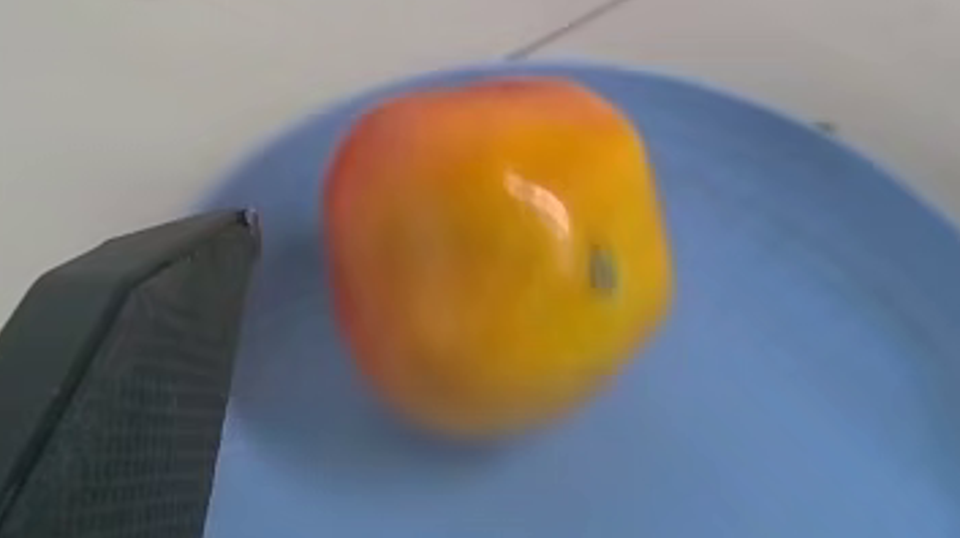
The true width of the fruit is 6.2cm.
